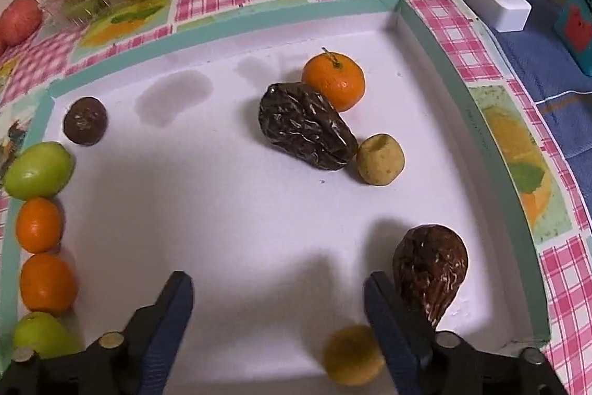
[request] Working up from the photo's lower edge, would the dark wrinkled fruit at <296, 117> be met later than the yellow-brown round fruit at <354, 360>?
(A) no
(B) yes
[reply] B
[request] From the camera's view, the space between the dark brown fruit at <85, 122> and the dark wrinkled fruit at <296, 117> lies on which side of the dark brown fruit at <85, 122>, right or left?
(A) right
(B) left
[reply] A
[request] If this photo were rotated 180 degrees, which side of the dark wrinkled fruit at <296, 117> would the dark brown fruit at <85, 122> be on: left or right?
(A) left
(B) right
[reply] B
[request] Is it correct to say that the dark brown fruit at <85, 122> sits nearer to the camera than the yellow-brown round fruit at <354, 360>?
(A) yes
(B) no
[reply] B
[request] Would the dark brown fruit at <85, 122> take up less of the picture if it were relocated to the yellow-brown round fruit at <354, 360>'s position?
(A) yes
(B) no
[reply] B
